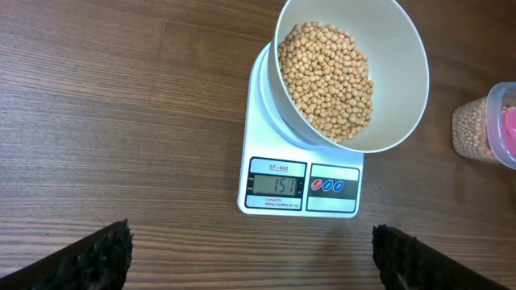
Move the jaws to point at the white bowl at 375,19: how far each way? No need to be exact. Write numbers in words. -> Right twelve centimetres, then up seven centimetres.
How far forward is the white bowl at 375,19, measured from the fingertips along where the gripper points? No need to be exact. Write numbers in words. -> Twenty-four centimetres.
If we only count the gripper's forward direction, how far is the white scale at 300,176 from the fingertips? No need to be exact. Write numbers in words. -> Eighteen centimetres.
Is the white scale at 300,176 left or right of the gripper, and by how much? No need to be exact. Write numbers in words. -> Right five centimetres.
